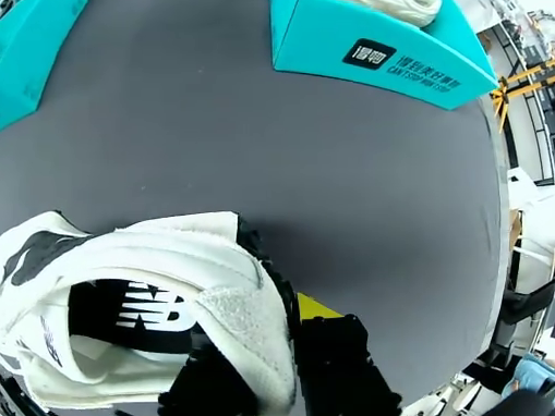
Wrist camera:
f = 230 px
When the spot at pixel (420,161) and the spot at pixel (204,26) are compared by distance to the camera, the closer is the spot at pixel (204,26).
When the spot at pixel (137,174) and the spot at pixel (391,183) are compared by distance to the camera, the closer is the spot at pixel (137,174).
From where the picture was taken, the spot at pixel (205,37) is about 254 millimeters away.
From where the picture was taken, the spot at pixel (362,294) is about 286 millimeters away.
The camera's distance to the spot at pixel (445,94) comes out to 284 millimeters.
